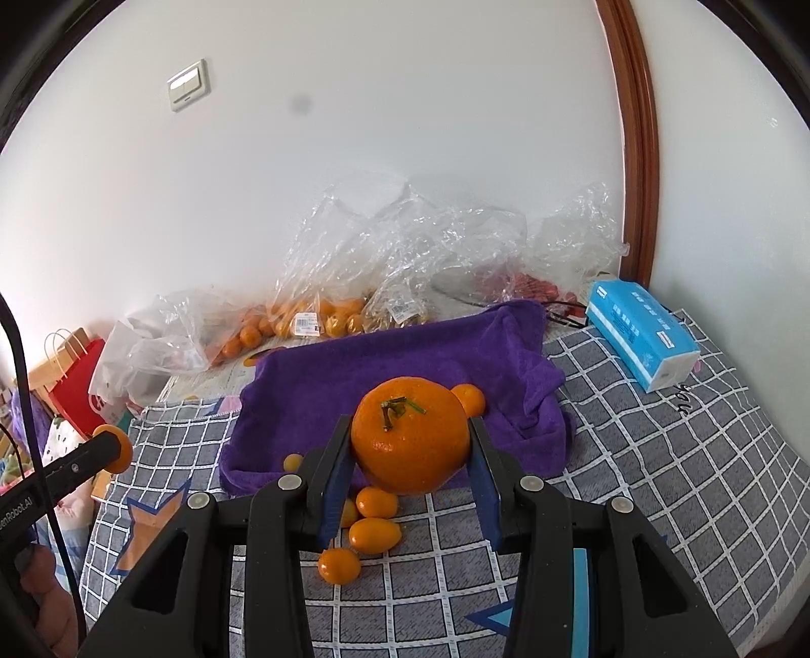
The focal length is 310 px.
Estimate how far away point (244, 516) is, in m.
0.064
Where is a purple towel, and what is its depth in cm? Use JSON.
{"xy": [296, 398], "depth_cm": 37.5}
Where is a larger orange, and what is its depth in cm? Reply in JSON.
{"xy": [409, 444], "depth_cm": 8.8}
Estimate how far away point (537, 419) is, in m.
0.280
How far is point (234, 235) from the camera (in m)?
0.482
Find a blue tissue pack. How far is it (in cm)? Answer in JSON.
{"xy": [645, 334], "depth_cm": 27.2}
